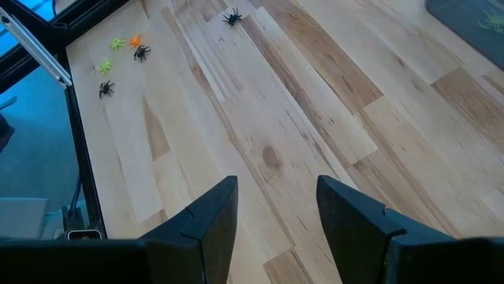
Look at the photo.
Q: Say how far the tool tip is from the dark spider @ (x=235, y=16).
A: 37.2 centimetres.
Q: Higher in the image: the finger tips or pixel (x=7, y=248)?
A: The finger tips.
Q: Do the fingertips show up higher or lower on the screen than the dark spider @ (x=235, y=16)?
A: Lower.
